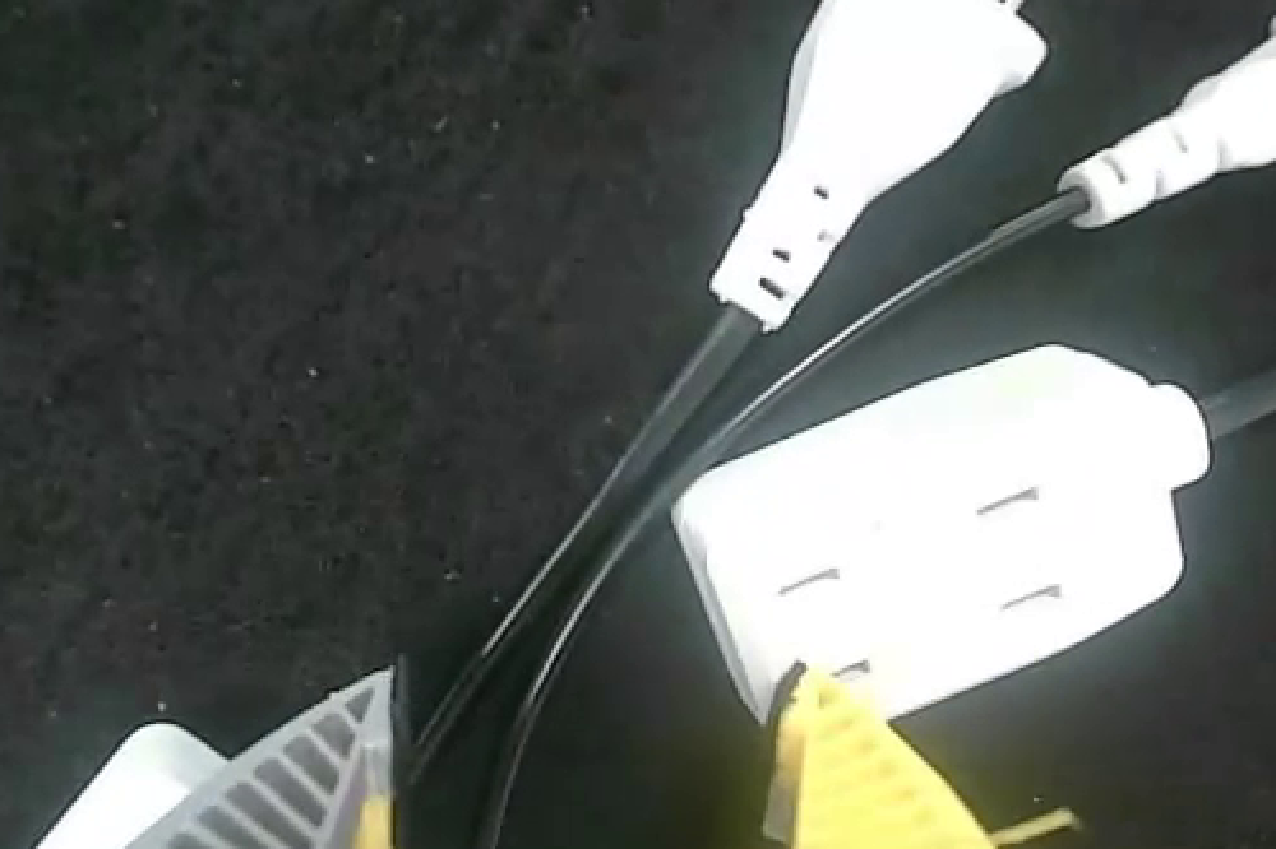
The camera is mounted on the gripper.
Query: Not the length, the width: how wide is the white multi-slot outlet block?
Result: 3.0 cm.
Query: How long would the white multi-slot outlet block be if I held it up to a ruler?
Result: 5.6 cm.
